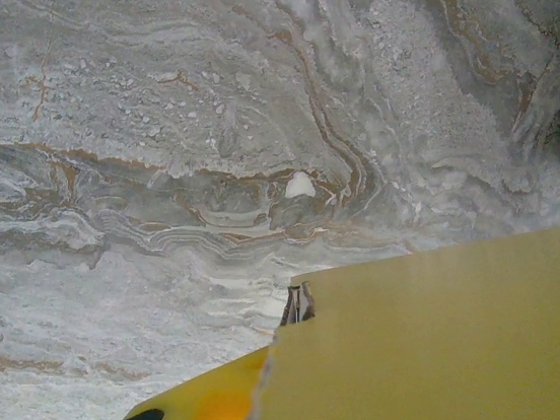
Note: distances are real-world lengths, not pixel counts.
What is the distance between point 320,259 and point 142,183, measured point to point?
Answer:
about 13.4 cm
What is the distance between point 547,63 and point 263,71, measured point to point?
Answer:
about 23.5 cm
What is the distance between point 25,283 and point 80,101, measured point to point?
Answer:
about 10.5 cm
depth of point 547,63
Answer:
about 30.5 cm
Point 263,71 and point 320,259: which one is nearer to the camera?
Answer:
point 263,71
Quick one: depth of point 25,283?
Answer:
about 22.1 cm
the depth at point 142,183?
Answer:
about 22.6 cm
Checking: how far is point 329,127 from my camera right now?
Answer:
about 25.6 cm
